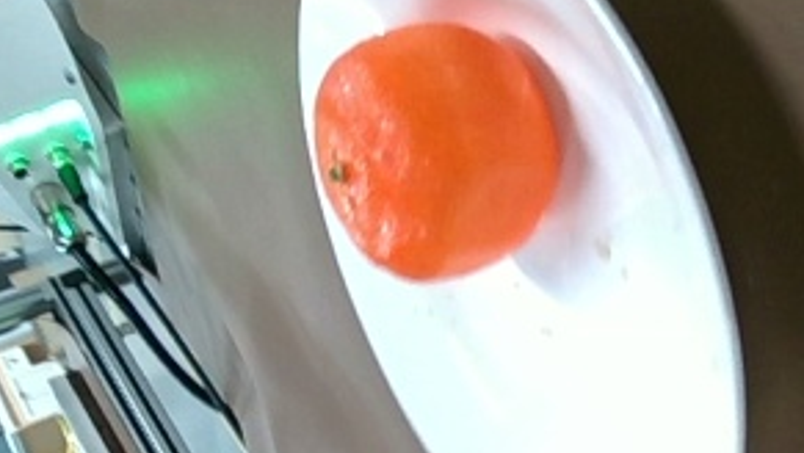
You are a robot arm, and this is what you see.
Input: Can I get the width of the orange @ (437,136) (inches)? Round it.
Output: 3 in
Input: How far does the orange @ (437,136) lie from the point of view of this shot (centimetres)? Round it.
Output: 28 cm
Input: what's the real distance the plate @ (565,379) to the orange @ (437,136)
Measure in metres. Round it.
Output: 0.09 m
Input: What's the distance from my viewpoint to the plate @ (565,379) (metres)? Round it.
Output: 0.34 m
